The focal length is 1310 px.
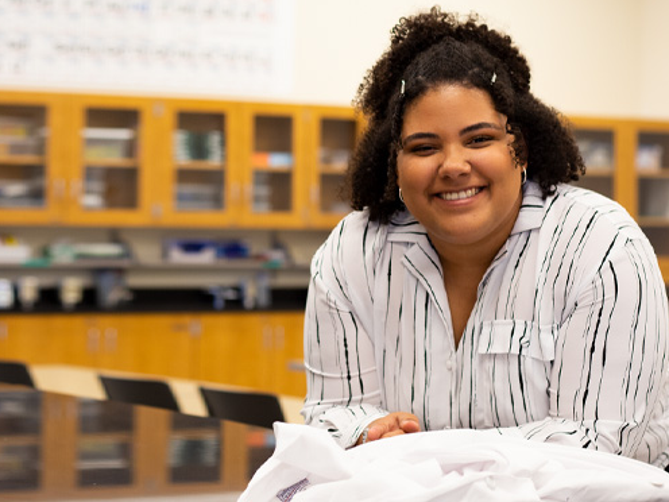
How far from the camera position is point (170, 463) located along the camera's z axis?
1650 millimetres

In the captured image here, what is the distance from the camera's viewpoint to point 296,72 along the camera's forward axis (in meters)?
7.84

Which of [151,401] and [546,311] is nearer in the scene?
[546,311]

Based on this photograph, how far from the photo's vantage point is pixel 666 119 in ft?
28.0

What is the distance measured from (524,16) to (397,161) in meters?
7.06

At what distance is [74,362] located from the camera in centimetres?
676

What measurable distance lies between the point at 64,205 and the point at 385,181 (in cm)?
532

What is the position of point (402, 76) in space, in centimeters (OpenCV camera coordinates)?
(9, -23, 172)

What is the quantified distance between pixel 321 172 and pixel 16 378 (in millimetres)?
4068

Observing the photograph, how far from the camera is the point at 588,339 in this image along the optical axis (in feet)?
5.17

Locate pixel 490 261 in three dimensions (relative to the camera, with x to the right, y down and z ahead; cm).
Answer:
(20, 1, 173)

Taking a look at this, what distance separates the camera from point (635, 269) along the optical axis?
158cm

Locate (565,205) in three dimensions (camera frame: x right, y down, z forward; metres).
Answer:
(0.29, -0.06, 1.68)

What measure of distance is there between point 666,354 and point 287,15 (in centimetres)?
641

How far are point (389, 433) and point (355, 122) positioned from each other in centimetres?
602

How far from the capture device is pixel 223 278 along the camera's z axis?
7685mm

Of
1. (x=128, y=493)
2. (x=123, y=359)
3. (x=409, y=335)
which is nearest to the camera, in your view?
(x=128, y=493)

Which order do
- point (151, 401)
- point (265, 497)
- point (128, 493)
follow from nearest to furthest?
1. point (265, 497)
2. point (128, 493)
3. point (151, 401)

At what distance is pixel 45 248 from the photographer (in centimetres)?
719

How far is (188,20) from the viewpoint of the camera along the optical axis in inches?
298

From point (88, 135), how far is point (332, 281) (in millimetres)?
5405

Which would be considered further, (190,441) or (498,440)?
(190,441)
